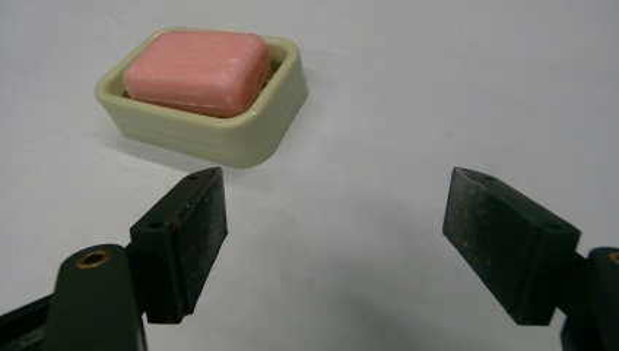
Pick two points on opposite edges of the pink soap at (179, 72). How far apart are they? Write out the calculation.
True span ~ 8.1 cm
Edges: (126, 70), (266, 76)
Apparent span = sqrt((266 - 126)**2 + (76 - 70)**2) = 140 px
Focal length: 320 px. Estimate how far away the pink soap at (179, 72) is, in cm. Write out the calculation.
Distance from the camera = focal length * true span / apparent span = 320 * 8.1 / 140 = 18.5 cm
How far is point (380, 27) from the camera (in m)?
0.26
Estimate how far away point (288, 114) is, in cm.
19.8
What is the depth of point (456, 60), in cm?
22.1
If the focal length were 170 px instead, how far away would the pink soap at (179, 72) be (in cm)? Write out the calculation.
Distance from the camera = focal length * true span / apparent span = 170 * 8.1 / 140 = 9.8 cm
